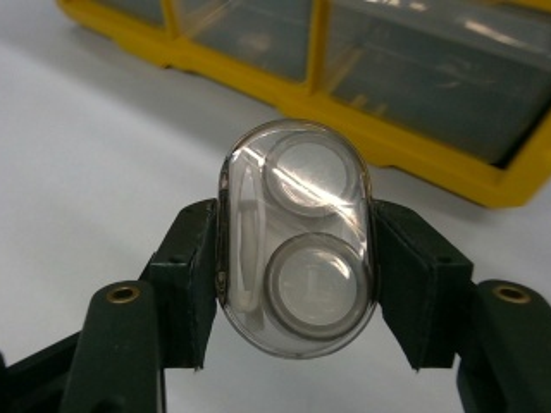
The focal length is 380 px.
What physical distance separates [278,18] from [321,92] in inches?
1.97

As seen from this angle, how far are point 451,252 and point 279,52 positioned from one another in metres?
0.194

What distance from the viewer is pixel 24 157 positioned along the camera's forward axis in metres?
0.244

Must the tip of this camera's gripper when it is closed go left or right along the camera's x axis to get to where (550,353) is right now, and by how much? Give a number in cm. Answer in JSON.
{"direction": "right", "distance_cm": 3.4}

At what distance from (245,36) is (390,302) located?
20.9cm

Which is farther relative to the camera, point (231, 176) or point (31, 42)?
point (31, 42)

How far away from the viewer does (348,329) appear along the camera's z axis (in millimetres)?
86

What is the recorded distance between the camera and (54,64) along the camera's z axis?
302mm

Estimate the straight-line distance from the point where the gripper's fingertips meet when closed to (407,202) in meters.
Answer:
0.129

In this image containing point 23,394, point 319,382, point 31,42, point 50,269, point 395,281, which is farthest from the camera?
point 31,42

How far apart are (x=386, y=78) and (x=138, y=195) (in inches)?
6.22

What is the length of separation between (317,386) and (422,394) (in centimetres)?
4.5

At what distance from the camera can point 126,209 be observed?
0.718 ft

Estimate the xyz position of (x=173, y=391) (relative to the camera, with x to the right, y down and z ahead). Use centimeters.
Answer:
(-4.6, 8.2, 16.4)

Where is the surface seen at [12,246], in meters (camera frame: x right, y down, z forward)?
(-0.148, 0.023, 0.205)

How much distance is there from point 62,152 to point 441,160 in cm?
23.7

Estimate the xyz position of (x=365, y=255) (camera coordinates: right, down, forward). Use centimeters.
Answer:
(2.1, 1.2, 8.9)

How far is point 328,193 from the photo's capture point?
8.7 cm

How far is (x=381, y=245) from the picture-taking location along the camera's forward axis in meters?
0.091

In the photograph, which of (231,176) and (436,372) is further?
(436,372)

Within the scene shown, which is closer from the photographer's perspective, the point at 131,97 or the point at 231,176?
the point at 231,176

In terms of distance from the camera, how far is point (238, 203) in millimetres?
92

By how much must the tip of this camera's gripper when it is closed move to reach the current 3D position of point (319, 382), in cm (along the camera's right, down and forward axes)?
(1.4, 7.2, 5.3)

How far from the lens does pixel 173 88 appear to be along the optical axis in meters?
0.281

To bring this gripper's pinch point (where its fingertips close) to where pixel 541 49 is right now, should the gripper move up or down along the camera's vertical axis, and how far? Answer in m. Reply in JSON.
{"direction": "up", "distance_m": 0.066}

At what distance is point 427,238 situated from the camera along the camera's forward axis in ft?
0.265

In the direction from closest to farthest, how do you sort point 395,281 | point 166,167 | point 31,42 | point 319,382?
point 395,281
point 319,382
point 166,167
point 31,42
